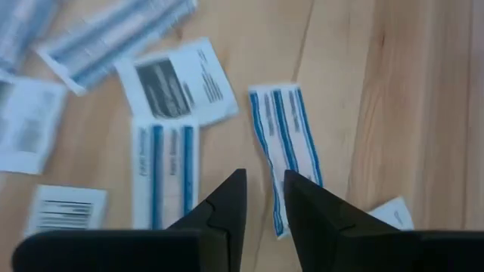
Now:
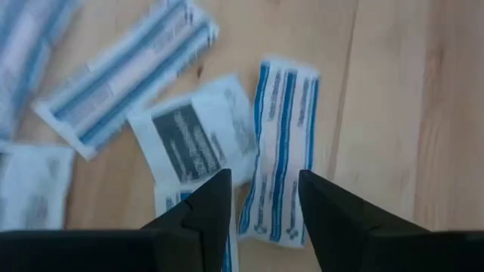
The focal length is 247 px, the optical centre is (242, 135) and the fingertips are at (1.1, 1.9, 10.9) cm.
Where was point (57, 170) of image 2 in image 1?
[51, 101]
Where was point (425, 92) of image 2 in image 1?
[368, 68]
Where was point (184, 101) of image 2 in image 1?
[164, 56]
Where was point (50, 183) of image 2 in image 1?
[44, 111]
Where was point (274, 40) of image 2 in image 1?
[244, 15]
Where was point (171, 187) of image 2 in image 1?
[146, 120]
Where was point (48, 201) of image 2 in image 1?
[41, 126]
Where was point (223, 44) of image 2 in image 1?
[202, 15]
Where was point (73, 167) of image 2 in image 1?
[65, 101]
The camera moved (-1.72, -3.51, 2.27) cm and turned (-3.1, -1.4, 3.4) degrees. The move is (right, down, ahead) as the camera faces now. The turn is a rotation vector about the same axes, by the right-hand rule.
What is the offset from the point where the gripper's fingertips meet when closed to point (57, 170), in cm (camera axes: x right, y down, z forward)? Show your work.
Match in image 1: (51, 101)
Lens distortion: small
Without the rotation = (51, 101) rotated by (3.1, 1.4, -3.4) degrees = (57, 99)
Shift in y = 99 - 170 = -71 px
Pixels from centre = 99 - 135 = -36 px
Depth = (focal length × move down - pixels from centre × move ahead) / shift = (247 × (-3.51) - (-36) × 2.27) / (-71) = (-866.97 - (-81.72)) / (-71) = -785.25 / (-71) = 11.1 cm
Right of the camera = (x - centre x) × depth / focal length = (57 - 242) × 11.1 / 247 = -8.3 cm
Down from the camera = (y - centre y) × depth / focal length = (170 - 135) × 11.1 / 247 = 1.6 cm
Offset = (right, down, depth) - fingertips = (-8.3, 1.6, 11.1) - (1.1, 1.9, 10.9) = (-9.4, -0.3, 0.2) cm
Would the fingertips close on that exact spot? no
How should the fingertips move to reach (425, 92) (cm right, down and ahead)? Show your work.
Match in image 1: (368, 68)
Lens distortion: small
Without the rotation = (368, 68) rotated by (3.1, 1.4, -3.4) degrees = (373, 45)
Shift in x = 373 - 425 = -52 px
Pixels from centre = 373 - 242 = 131 px
Depth = (focal length × move right - pixels from centre × move ahead) / shift = (247 × (-1.72) - 131 × 2.27) / (-52) = (-424.84 - 297.37) / (-52) = -722.21 / (-52) = 13.9 cm
Right of the camera ≈ 10.5 cm
Down from the camera ≈ -2.5 cm
Offset = (right, down, depth) - fingertips = (10.5, -2.5, 13.9) - (1.1, 1.9, 10.9) = (9.4, -4.4, 3.0) cm
Would the fingertips close on that exact spot? no
